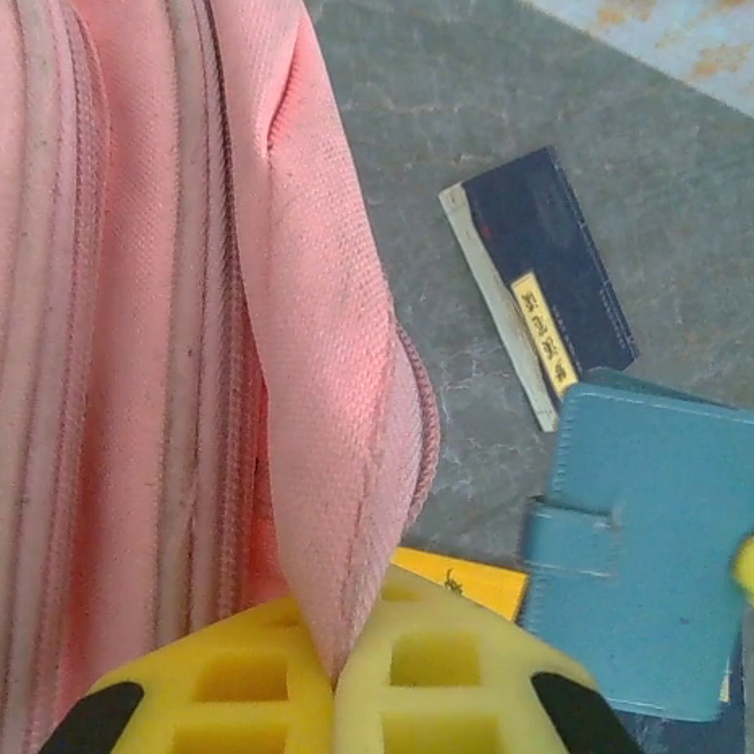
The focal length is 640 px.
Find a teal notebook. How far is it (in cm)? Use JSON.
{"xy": [649, 507], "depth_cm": 21.0}
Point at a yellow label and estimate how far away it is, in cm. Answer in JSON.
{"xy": [526, 292], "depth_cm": 44.8}
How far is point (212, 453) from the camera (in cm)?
10.3
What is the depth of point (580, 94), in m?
0.533
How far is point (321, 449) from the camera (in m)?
0.077
